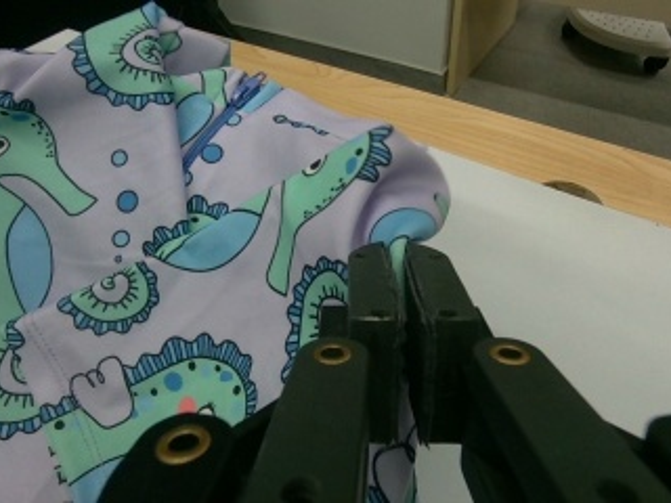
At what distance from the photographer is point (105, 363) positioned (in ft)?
0.457

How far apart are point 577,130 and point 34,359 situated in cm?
141.6

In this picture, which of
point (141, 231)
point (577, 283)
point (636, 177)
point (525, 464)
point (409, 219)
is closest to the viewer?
point (525, 464)

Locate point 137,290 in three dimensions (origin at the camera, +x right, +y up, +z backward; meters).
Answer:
(-0.061, -0.012, -0.143)

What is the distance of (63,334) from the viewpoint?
14.1 centimetres

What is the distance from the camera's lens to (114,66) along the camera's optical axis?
0.163 meters

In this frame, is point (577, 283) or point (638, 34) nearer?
point (577, 283)

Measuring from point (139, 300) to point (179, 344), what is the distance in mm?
21

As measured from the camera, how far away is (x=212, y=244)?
13.6 cm

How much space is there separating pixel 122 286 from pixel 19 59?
86 mm

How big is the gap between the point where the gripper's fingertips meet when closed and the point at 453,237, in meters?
0.167

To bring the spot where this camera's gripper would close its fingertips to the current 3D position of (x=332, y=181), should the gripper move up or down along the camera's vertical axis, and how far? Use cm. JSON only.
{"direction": "up", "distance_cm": 2.8}

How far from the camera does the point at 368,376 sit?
0.067 metres

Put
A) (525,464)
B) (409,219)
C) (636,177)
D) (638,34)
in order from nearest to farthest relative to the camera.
1. (525,464)
2. (409,219)
3. (636,177)
4. (638,34)

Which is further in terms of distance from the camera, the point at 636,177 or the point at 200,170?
the point at 636,177

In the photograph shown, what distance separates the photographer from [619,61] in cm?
147.9

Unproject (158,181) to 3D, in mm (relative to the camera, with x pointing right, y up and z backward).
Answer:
(-60, 24, -158)

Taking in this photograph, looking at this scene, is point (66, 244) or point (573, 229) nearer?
point (66, 244)

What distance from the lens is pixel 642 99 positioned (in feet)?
4.368

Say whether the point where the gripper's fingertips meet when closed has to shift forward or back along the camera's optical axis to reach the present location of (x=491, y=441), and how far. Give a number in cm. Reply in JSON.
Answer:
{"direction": "back", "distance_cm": 4.6}

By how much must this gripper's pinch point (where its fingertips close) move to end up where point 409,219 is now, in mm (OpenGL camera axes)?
(7, 17, -13)

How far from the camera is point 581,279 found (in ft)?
0.788

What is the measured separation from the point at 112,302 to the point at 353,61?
154.8cm

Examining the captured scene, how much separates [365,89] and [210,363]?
0.350 metres

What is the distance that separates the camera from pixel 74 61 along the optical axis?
157 mm

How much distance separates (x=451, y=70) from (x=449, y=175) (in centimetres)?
122.6

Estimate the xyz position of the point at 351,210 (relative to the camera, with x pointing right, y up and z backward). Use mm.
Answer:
(4, 11, -119)
